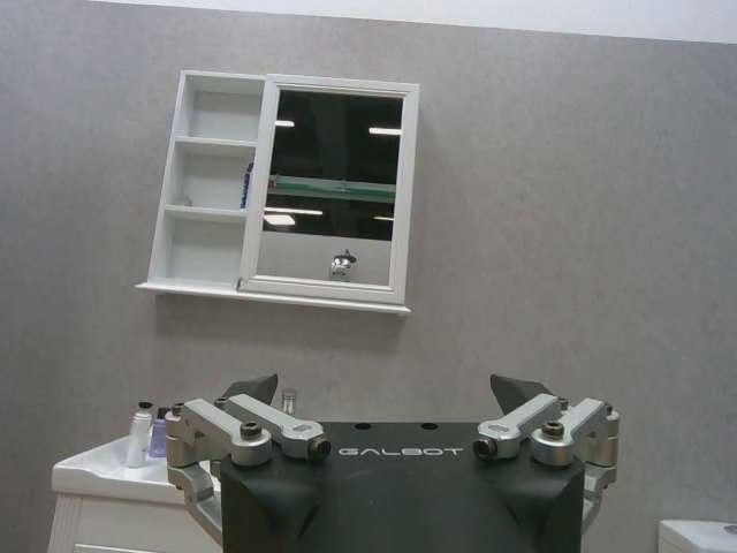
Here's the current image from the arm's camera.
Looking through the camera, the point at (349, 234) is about 1.3m away.
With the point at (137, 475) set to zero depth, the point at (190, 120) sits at 0.4m.
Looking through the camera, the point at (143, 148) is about 1.4m away.
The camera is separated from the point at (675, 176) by 1.3m.
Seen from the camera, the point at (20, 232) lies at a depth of 1.4m.
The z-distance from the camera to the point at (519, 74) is 1.4m.
